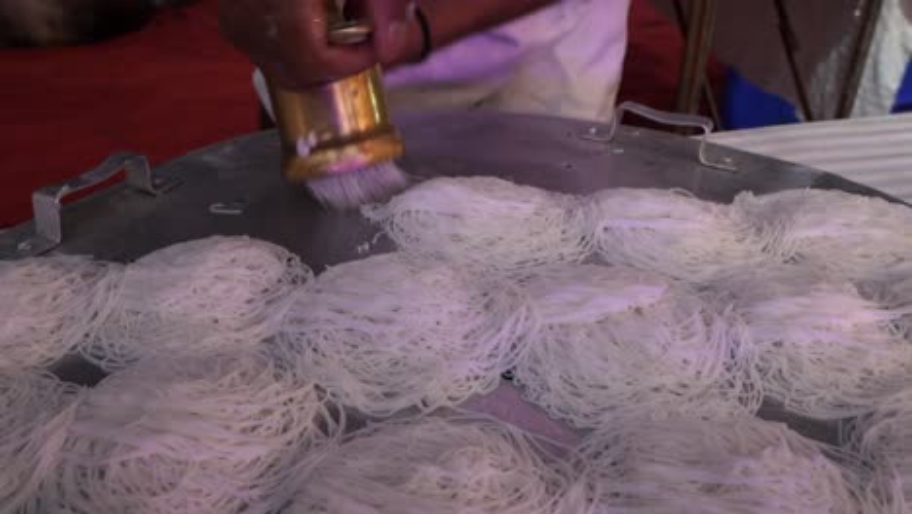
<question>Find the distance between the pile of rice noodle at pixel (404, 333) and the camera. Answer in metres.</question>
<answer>~0.717 metres</answer>
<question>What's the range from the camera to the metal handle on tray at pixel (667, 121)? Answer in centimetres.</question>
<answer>~82.9 centimetres</answer>
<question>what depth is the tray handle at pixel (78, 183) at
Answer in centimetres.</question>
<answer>~76.8 centimetres</answer>
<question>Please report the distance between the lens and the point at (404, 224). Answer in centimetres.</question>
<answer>~80.9 centimetres</answer>
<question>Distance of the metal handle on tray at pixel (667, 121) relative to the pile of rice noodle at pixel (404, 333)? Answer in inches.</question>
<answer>~8.9 inches</answer>
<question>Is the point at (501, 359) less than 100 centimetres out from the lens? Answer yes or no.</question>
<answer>yes</answer>
